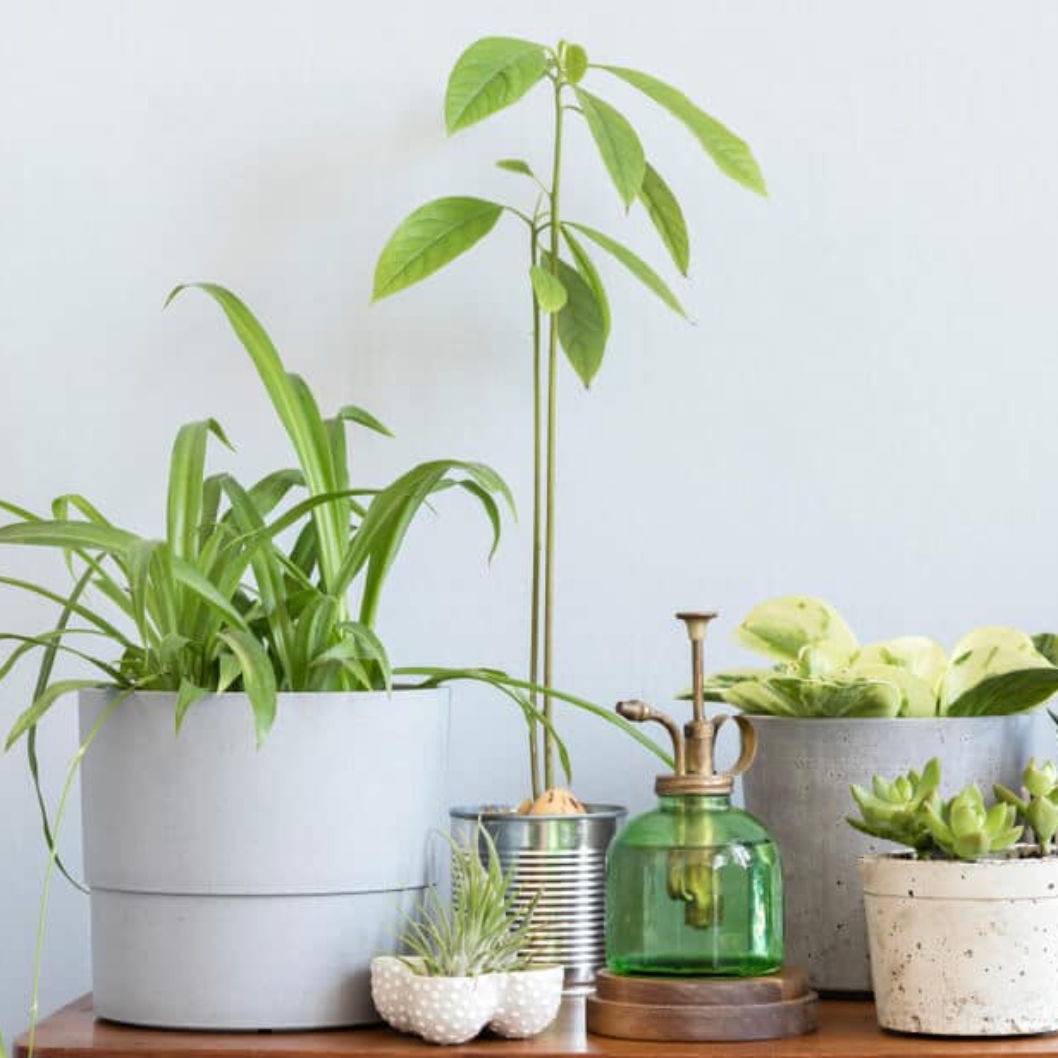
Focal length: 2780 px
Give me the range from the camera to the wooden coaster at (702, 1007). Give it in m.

1.29 m

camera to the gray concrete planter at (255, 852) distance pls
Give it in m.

1.30 m

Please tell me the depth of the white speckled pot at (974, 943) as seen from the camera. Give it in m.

1.28 m

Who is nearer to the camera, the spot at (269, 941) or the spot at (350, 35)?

the spot at (269, 941)

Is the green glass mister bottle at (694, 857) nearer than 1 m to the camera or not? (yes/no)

no

